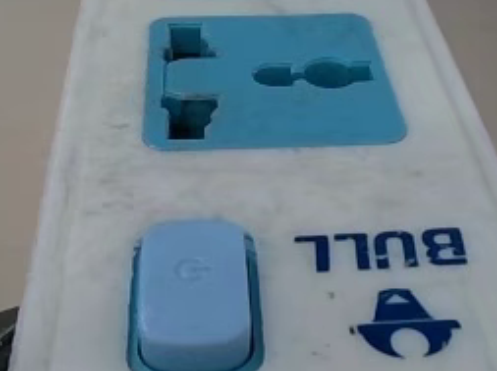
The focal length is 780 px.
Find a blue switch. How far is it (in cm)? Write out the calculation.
Location: (191, 301)
Edges: (134, 298), (250, 298)
Span in pixels = 250 - 134 = 116 px
Physical span ~ 1.1 cm
Depth = focal length * physical span / span in pixels = 780 * 1.1 / 116 = 7.4 cm
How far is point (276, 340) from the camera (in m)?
0.07
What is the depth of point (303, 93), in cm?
10.0
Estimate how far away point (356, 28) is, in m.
0.11
